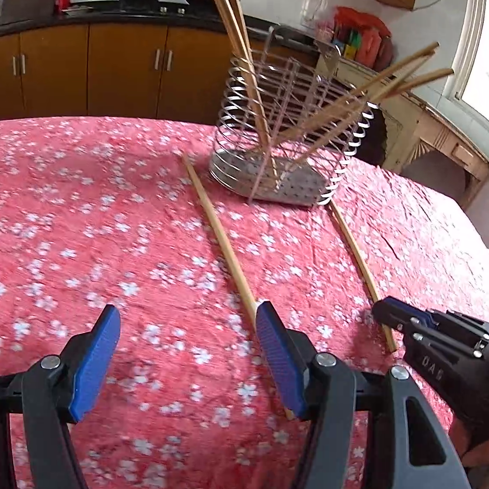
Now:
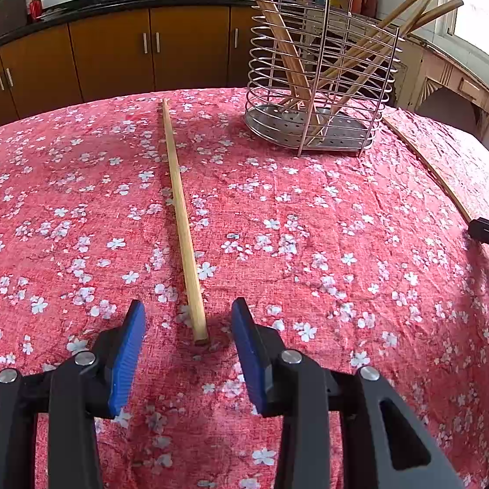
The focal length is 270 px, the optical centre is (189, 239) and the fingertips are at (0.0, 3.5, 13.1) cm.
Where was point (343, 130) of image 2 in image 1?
[301, 185]
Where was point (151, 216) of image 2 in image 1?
[102, 236]
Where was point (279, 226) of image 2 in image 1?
[205, 265]
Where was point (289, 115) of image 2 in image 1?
[254, 162]
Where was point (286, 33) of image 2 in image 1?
[257, 94]
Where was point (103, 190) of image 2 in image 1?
[70, 205]
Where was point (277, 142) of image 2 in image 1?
[231, 188]
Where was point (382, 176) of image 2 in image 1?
[327, 232]
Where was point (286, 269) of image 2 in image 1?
[199, 301]
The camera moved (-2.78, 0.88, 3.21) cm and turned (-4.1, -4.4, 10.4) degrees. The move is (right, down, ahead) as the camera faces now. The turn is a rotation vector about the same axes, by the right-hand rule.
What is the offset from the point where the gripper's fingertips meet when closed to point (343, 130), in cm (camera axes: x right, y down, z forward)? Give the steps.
In image 1: (301, 185)
Lens distortion: too large to triangulate
Depth by eye ≈ 23.1 cm
Right of the camera ≈ 16.1 cm
Down from the camera ≈ -11.4 cm
From the fingertips = (right, down, depth) - fingertips = (16.1, -11.4, 23.1) - (0.0, 3.5, 13.1) = (16.1, -14.9, 10.0) cm
Would the fingertips close on that exact spot? no
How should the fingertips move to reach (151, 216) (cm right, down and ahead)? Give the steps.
In image 1: (102, 236)
Lens distortion: too large to triangulate
Depth by eye ≈ 16.8 cm
Right of the camera = (x - centre x) · depth / focal length = (151 - 189) · 16.8 / 270 = -2.4 cm
Down from the camera = (y - centre y) · depth / focal length = (216 - 239) · 16.8 / 270 = -1.4 cm
From the fingertips = (right, down, depth) - fingertips = (-2.4, -1.4, 16.8) - (0.0, 3.5, 13.1) = (-2.4, -4.9, 3.7) cm
Would the fingertips close on that exact spot? no
